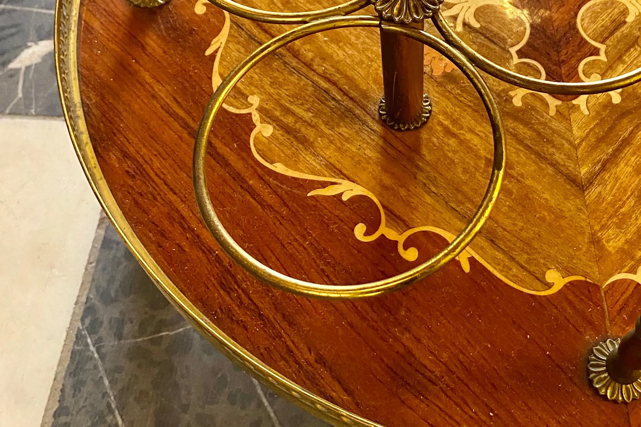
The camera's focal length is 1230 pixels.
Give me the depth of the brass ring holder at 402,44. About 45.7 cm.
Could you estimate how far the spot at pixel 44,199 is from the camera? I'd say 63.5 cm.
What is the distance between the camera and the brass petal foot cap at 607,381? Roughly 44.9 cm from the viewpoint.
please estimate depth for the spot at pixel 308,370 Roughly 45.3 cm from the viewpoint.
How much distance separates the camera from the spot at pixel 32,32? That's 68.1 cm.
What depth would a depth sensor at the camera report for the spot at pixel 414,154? 48.9 cm, roughly.
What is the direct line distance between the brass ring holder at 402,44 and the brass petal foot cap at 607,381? Close to 14.5 cm.
